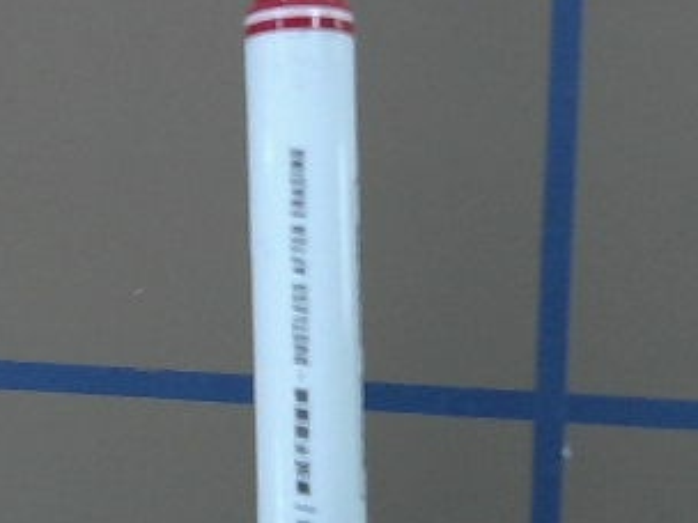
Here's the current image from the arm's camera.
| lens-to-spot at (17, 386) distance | 0.357 metres |
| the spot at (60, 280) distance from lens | 0.354 metres |
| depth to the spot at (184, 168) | 0.352 metres |
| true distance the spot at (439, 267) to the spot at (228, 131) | 0.083 metres |
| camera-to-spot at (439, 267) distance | 0.360 metres |
